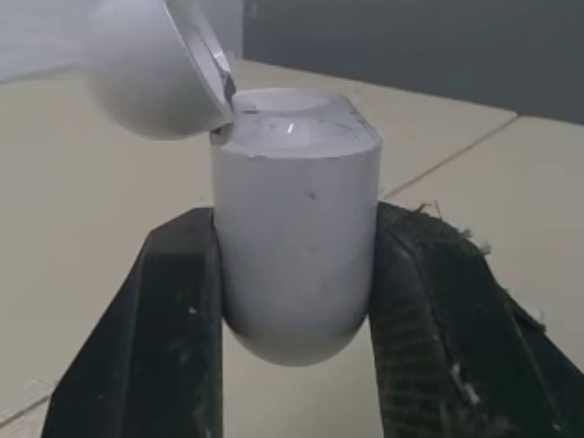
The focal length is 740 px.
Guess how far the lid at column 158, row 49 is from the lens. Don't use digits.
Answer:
Eight centimetres
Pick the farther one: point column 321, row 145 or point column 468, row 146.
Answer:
Point column 468, row 146
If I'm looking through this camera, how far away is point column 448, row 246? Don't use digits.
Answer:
Eight centimetres
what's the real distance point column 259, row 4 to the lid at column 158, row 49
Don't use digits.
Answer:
Eighty-five centimetres
